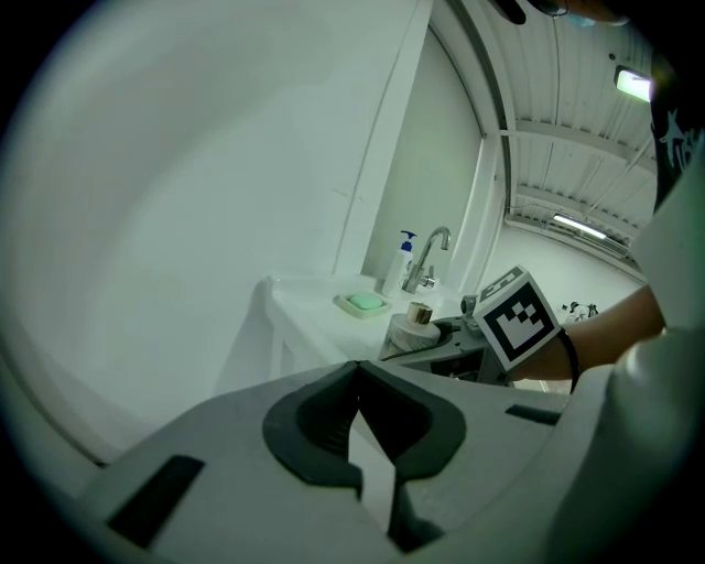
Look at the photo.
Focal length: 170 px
**What's the range from the camera to point <419, 223>? Reply in plain English.**
That's 88.2 cm.

**What's the range from the camera to point <307, 203>? Reply in plain English.**
That's 30.7 cm.

**What's the range from the camera to point <461, 246>? Reply in plain English.**
That's 164.5 cm.

**What's the range from the camera to point <409, 203>? Reply in plain English.**
That's 74.8 cm.

